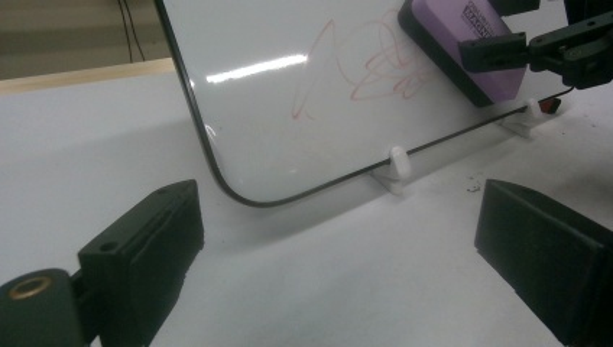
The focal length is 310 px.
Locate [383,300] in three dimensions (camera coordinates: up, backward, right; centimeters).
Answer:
(-6.9, -17.1, 4.2)

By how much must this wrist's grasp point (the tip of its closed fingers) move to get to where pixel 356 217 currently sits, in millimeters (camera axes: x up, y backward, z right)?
(-22, -101, 24)

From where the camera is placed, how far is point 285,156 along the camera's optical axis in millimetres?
186

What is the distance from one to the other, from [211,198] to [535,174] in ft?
0.857

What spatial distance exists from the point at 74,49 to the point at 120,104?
115.4 cm

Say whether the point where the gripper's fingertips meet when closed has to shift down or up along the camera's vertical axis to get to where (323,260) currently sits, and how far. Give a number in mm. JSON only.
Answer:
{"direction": "down", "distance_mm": 45}

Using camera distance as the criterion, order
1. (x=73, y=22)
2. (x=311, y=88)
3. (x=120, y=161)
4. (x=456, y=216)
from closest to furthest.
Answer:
(x=311, y=88)
(x=456, y=216)
(x=120, y=161)
(x=73, y=22)

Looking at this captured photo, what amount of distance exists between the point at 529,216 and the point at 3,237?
0.857 ft

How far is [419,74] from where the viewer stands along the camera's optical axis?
0.773 ft

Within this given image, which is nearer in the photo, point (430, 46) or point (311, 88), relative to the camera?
point (311, 88)

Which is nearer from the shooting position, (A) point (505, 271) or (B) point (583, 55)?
(A) point (505, 271)

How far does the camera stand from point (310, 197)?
0.740 ft

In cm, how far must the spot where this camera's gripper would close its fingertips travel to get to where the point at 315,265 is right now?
8.5

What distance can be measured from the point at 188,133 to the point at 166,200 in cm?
20.8

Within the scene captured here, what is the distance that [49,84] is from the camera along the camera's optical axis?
0.368 m

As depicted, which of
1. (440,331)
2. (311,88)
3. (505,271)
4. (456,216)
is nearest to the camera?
(505,271)

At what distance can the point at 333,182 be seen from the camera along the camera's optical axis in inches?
7.85

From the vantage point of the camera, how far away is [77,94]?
0.309m

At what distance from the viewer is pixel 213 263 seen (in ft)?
0.595

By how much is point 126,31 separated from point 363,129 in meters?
1.346

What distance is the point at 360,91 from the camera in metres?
0.211

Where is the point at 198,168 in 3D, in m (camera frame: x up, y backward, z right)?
(0.004, -0.242, -0.083)

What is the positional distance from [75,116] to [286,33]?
220 mm

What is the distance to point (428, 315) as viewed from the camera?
0.165 meters

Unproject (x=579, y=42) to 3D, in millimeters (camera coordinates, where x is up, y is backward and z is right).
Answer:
(73, -174, 152)

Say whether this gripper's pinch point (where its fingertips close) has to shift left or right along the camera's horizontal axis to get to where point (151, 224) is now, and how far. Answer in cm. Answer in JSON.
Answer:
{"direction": "left", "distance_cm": 4.5}

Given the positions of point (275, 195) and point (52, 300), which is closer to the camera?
point (52, 300)
